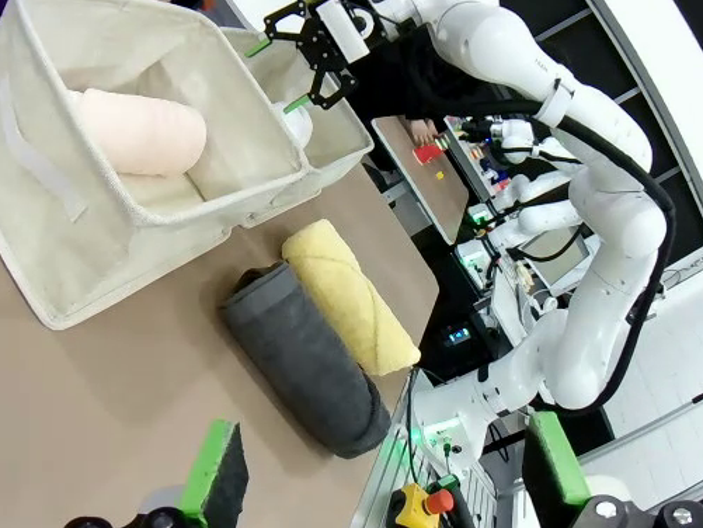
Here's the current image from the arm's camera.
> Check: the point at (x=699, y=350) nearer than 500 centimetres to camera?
Yep.
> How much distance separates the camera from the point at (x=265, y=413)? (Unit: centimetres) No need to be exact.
48 centimetres.
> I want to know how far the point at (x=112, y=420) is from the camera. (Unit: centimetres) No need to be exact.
33 centimetres.
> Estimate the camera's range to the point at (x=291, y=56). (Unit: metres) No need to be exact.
0.78 metres.
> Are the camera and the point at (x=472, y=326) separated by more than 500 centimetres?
Nope.
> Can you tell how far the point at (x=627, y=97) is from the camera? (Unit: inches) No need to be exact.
153 inches.
